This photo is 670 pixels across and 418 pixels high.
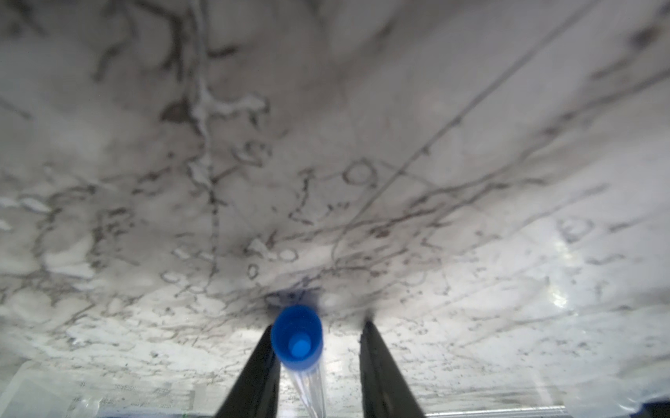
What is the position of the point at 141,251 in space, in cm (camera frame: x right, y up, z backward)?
(-4.7, -0.9, -6.1)

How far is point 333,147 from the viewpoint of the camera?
0.137ft

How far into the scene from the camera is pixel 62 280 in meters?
0.069

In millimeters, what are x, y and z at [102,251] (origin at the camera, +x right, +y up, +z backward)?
(-56, -10, -60)

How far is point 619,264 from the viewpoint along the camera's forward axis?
0.072 m

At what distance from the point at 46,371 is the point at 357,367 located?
0.569ft

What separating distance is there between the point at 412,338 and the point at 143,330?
0.104 m

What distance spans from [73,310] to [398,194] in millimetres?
111

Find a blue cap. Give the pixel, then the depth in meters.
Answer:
[297,338], 0.081 meters

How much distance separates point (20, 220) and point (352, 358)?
124mm

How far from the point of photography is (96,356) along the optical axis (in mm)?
121

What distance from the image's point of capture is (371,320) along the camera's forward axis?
0.312ft

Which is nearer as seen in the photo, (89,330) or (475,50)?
(475,50)

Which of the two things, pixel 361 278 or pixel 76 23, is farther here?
pixel 361 278

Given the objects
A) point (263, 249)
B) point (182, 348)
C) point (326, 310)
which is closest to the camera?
point (263, 249)

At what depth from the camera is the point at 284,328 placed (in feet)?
0.263

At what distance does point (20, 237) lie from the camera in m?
0.055

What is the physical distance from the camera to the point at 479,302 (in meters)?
0.086
